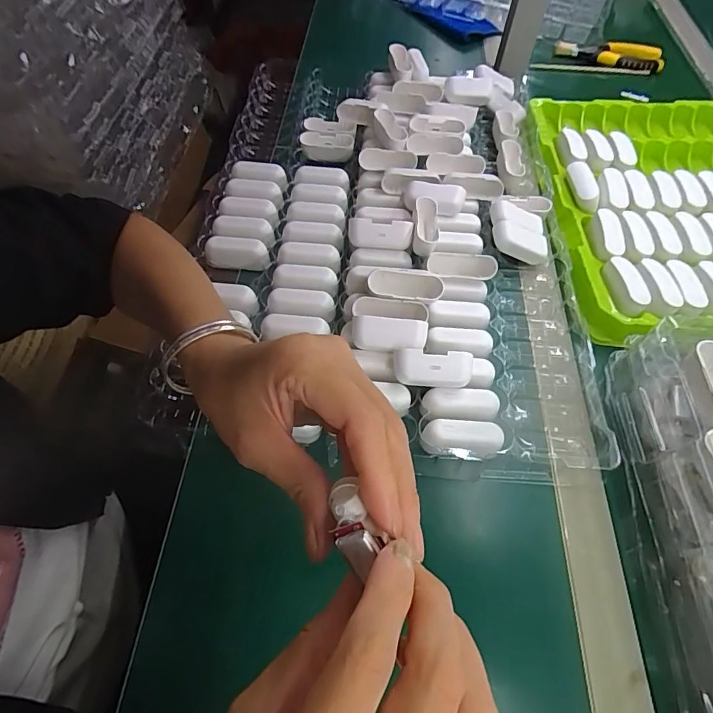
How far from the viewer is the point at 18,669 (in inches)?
11.97

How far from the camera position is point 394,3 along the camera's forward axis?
0.81 meters

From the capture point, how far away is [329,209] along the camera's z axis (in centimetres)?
49.0

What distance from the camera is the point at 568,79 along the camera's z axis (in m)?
0.73

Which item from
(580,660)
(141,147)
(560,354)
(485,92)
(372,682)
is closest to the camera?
(372,682)

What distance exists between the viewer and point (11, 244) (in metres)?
0.28

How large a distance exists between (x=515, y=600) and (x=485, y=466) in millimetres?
98

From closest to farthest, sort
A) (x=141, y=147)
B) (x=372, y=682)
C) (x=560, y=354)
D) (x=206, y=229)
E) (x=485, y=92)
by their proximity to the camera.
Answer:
(x=372, y=682) < (x=560, y=354) < (x=206, y=229) < (x=485, y=92) < (x=141, y=147)

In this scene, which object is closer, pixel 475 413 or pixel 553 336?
pixel 475 413

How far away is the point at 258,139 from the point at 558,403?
482 millimetres

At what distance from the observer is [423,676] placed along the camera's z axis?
13.0cm

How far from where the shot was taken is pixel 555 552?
1.120 feet

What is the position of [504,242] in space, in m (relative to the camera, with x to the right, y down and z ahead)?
(0.153, -0.118, 0.460)

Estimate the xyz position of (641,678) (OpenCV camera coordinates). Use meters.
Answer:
(0.190, 0.215, 0.298)

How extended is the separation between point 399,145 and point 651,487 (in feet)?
1.37

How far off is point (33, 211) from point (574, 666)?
0.47 m

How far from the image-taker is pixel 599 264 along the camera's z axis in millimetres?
462

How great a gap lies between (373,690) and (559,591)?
10.32 inches

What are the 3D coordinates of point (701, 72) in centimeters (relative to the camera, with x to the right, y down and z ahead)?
(54.6, -44.9, 70.7)

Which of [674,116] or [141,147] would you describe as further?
[141,147]

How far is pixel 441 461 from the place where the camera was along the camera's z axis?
368 millimetres

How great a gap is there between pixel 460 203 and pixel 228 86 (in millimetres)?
1493

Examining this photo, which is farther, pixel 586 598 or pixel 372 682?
pixel 586 598
